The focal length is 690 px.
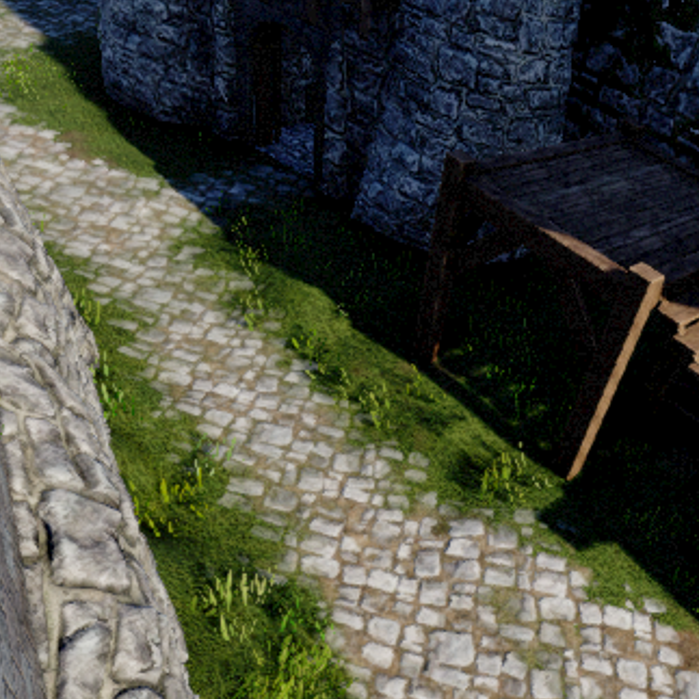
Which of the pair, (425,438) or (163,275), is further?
(163,275)

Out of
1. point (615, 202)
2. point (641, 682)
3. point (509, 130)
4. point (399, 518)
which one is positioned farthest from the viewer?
point (509, 130)

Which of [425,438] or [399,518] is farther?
[425,438]

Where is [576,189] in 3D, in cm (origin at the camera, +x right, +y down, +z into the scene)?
(310, -212, 934)

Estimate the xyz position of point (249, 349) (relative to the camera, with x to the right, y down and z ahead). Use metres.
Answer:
(-1.44, 0.09, 11.37)

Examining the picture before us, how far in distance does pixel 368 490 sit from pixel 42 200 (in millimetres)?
9186

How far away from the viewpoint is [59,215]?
46.9ft

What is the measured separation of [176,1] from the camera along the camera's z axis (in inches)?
674

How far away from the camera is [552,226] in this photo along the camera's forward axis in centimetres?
828

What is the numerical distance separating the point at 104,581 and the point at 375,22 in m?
12.3

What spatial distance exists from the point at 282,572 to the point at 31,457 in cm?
380

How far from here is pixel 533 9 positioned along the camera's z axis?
37.2ft

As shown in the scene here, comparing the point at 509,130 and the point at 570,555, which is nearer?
the point at 570,555

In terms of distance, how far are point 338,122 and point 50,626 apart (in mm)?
13098

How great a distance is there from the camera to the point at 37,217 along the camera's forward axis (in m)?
14.2

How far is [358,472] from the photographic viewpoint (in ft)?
30.2

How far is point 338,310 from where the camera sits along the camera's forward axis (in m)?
12.0

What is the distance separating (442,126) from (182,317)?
5.43 m

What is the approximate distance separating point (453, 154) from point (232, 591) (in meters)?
5.82

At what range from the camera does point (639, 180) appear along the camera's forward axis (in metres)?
9.87

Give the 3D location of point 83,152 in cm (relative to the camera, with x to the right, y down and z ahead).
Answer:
(-521, -384, 1636)

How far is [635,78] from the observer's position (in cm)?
1236

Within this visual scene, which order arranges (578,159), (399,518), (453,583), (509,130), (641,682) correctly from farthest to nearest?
(509,130) > (578,159) > (399,518) > (453,583) > (641,682)
